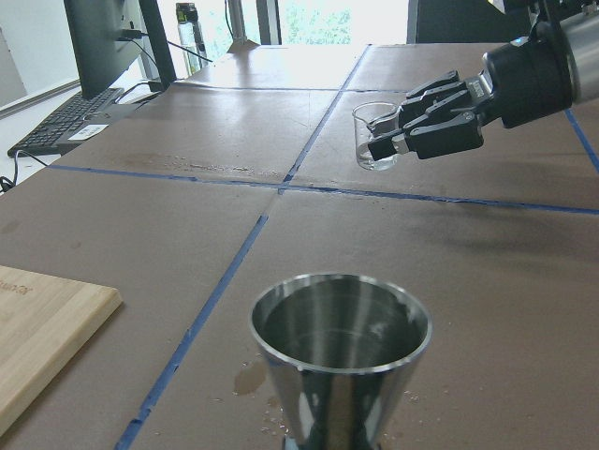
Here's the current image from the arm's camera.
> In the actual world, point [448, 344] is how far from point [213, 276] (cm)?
23.2
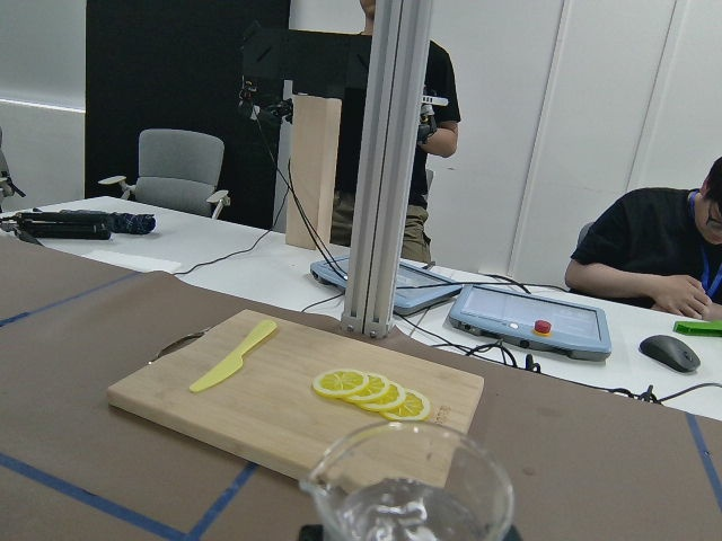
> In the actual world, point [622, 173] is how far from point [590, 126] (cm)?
24.5
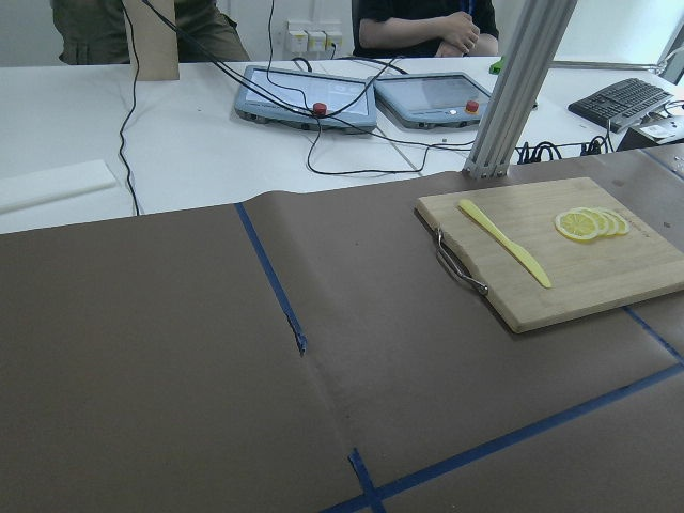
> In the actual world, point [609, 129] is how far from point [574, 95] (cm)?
21.2
